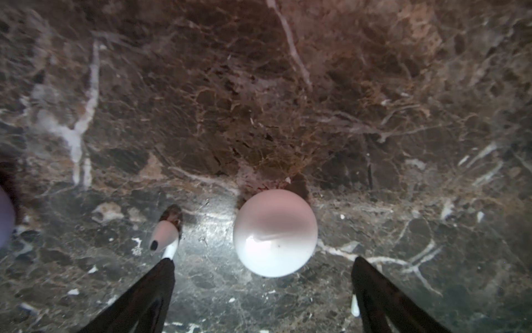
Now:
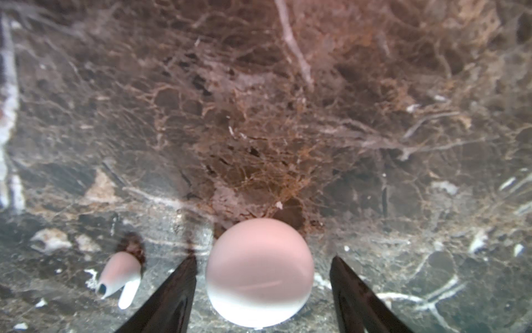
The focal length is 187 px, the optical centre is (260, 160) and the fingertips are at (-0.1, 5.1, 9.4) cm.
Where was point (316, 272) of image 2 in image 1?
[318, 238]
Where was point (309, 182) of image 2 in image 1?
[311, 161]
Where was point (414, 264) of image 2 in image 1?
[397, 230]
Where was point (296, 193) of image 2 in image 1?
[301, 170]
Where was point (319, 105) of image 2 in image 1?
[316, 101]
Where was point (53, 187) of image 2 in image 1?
[115, 167]
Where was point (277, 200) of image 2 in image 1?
[287, 176]
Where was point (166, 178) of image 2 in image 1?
[201, 159]
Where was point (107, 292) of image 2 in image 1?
[157, 249]
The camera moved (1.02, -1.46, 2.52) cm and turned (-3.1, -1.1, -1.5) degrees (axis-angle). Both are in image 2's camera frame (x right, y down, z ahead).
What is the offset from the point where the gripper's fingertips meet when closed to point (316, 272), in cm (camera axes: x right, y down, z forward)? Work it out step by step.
Match in image 1: (318, 238)
Lens distortion: small
Corrected for the turn = (318, 238) rotated by (3.1, 1.1, 1.5) degrees = (319, 228)
Disparity in y = 228 − 272 = -44 px
Pixels from centre = 228 − 160 = 68 px
Depth = (focal length × move down − pixels from centre × move ahead) / disparity = (187 × (-1.46) − 68 × 2.52) / (-44) = (-273.02 − 171.36) / (-44) = -444.38 / (-44) = 10.1 cm
Right of the camera ≈ 3.0 cm
Down from the camera ≈ 5.7 cm
Offset = (right, down, depth) − fingertips = (3.0, 5.7, 10.1) − (-0.1, 5.1, 9.4) = (3.1, 0.6, 0.7) cm
Between the fingers? maybe
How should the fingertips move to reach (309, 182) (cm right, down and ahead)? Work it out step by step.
Match in image 1: (311, 161)
Lens distortion: small
Corrected for the turn = (311, 161) rotated by (3.1, 1.1, 1.5) degrees = (315, 152)
Disparity in y = 152 − 182 = -30 px
Pixels from centre = 152 − 160 = -8 px
Depth = (focal length × move down − pixels from centre × move ahead) / disparity = (187 × (-1.46) − (-8) × 2.52) / (-30) = (-273.02 − (-20.16)) / (-30) = -252.86 / (-30) = 8.4 cm
Right of the camera = (x − centre x) × depth / focal length = (309 − 260) × 8.4 / 187 = 2.2 cm
Down from the camera = (y − centre y) × depth / focal length = (182 − 160) × 8.4 / 187 = 1.0 cm
Offset = (right, down, depth) − fingertips = (2.2, 1.0, 8.4) − (-0.1, 5.1, 9.4) = (2.3, -4.1, -1.0) cm
Between the fingers? no
